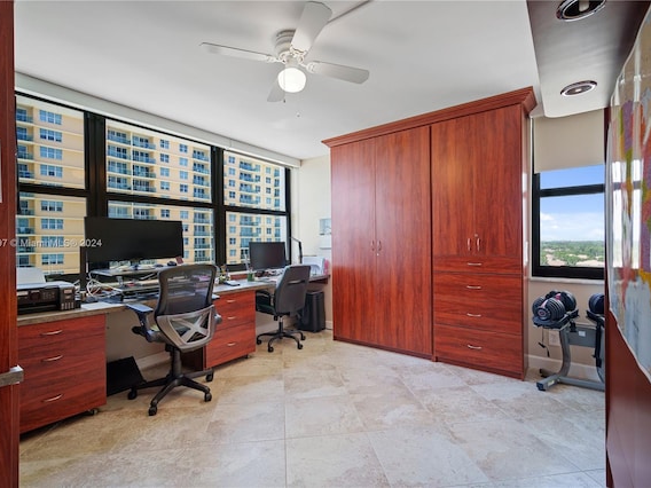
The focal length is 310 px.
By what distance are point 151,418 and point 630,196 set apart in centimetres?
286

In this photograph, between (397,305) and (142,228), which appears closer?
(142,228)

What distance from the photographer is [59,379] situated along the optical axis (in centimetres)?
209

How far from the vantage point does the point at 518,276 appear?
2814mm

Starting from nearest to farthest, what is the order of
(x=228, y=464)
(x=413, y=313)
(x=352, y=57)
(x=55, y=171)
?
(x=228, y=464), (x=352, y=57), (x=55, y=171), (x=413, y=313)

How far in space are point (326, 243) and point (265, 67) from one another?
9.03 feet

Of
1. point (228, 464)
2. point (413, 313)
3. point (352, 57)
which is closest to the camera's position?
point (228, 464)

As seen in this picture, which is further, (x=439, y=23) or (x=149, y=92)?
(x=149, y=92)

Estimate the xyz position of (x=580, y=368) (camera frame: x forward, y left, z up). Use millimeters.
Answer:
(2919, -2349, -1148)

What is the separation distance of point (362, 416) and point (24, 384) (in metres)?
2.20

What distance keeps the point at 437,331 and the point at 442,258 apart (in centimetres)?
76

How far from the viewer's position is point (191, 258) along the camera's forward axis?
374 cm

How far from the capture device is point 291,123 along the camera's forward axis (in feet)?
11.3

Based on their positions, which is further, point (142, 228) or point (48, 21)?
point (142, 228)

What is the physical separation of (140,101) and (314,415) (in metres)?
3.10

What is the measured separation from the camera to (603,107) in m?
1.47

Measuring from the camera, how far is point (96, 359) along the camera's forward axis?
228 cm

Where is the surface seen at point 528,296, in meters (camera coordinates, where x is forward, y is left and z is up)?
(3.16, -2.03, -0.52)

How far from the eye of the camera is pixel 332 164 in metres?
4.03

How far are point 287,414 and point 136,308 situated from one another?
4.53ft

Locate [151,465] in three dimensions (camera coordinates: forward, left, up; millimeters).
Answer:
(1768, 989, -1260)

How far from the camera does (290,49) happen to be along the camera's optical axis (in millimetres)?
1931

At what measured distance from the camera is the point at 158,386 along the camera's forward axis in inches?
107
